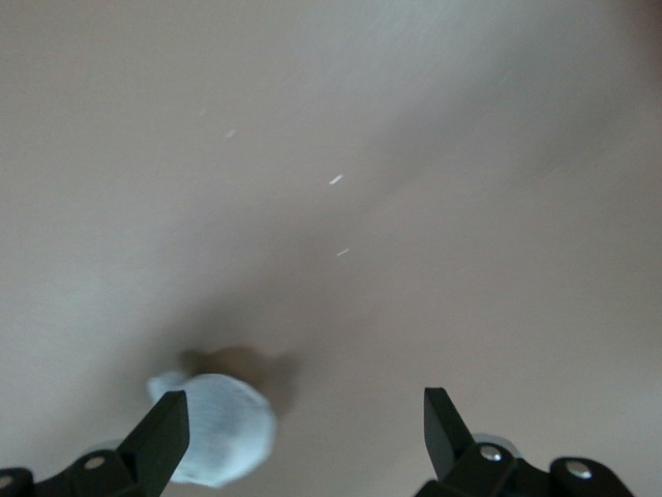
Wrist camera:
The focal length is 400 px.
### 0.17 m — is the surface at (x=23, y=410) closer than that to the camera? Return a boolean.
false

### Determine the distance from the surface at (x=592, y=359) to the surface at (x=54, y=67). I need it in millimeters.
489 mm

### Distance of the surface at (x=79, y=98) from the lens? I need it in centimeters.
28.2 cm

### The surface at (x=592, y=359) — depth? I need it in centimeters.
35.6 cm

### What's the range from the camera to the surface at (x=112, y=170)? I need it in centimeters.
29.6 cm

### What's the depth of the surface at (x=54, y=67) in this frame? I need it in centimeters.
27.6 cm

